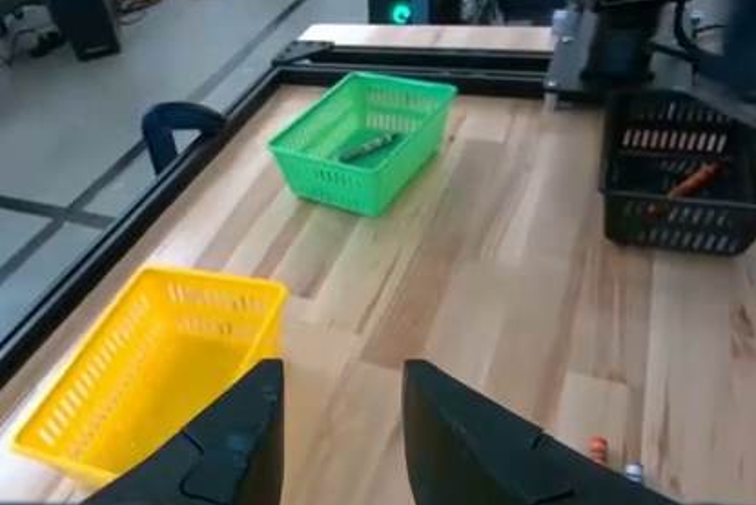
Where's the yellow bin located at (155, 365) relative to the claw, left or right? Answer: Left
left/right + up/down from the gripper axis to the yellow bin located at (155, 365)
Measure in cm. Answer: Left 10.9 centimetres; down 13.7 centimetres
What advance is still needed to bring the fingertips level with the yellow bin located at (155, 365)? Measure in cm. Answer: About 27.3 centimetres
